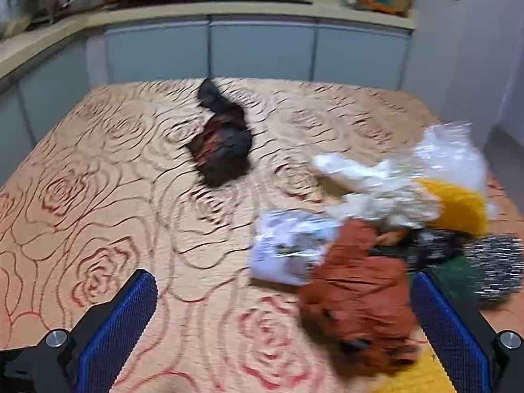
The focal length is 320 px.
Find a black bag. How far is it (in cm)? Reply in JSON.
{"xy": [223, 144], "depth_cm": 28.6}
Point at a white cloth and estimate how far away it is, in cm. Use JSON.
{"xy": [384, 190], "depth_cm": 21.7}
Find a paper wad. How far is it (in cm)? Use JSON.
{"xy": [289, 246], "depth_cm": 21.5}
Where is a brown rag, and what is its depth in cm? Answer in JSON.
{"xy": [358, 297], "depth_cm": 16.6}
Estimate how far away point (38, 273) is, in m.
0.201
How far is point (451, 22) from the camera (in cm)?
80.1
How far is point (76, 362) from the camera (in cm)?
5.7
